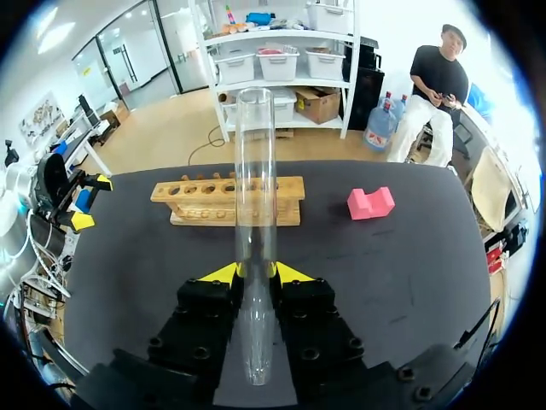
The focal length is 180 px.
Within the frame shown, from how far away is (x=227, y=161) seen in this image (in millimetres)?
1542

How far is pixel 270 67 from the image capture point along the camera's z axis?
104.0 cm

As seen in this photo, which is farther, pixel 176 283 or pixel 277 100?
pixel 277 100

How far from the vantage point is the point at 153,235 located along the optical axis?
0.31m

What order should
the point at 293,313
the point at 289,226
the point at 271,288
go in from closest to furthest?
the point at 293,313 → the point at 271,288 → the point at 289,226

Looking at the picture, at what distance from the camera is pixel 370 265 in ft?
0.80

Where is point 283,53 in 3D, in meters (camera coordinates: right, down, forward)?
(0.148, -0.986, 0.925)

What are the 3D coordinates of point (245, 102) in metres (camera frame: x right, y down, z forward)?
(-0.010, -0.060, 0.102)

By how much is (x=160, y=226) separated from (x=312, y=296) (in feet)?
1.11

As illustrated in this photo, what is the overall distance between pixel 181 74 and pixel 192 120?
1.55 m

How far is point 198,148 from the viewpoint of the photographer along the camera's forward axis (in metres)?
1.70

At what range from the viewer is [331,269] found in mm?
250

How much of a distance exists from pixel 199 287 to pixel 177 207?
0.847ft

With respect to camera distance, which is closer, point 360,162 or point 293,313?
point 293,313

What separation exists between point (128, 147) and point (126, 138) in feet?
1.16

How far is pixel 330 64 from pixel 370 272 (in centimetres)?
140.0

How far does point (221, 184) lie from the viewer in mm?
256

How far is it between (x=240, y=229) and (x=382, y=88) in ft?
7.26

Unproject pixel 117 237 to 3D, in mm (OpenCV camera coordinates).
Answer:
(-334, 89, 312)

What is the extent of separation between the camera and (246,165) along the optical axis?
98 millimetres

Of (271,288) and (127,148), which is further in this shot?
(127,148)

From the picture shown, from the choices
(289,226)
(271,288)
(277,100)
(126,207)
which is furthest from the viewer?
(277,100)

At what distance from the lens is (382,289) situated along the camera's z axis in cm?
21.5
